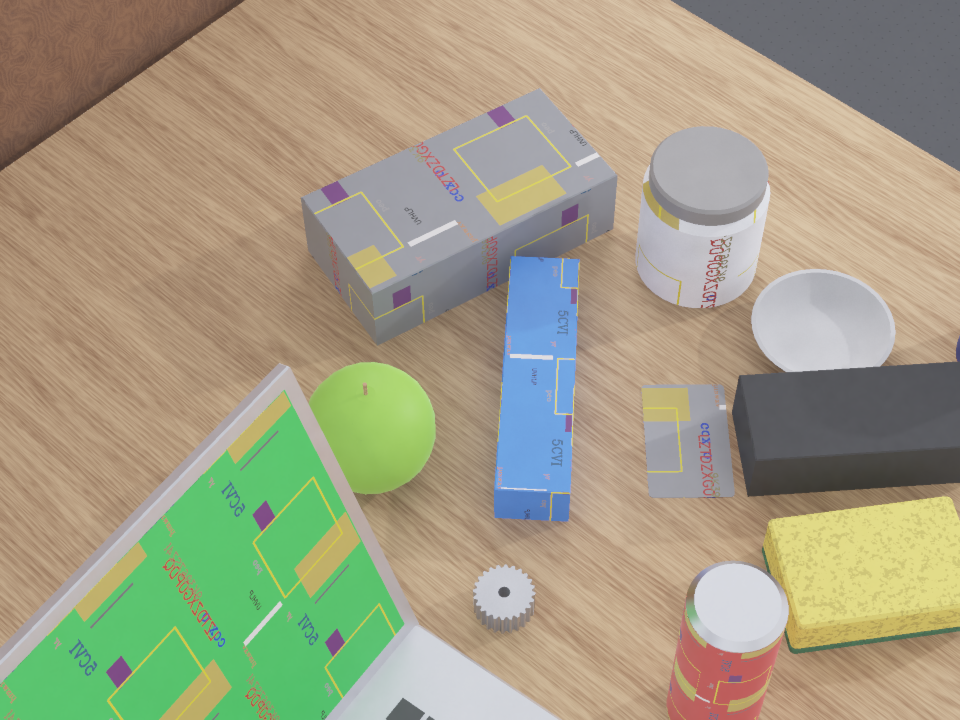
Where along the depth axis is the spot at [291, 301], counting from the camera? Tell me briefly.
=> Roughly 46.1 in.
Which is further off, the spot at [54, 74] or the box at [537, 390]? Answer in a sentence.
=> That would be the spot at [54, 74].
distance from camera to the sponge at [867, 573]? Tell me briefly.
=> Somewhere near 39.6 in.
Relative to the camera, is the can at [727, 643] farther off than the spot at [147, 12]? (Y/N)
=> N
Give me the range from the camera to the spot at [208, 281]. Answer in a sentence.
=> I'd estimate 46.5 in.
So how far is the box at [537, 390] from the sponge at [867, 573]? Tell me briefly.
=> Looks like 9.1 in.
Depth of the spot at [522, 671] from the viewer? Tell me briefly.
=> 39.7 in from the camera.
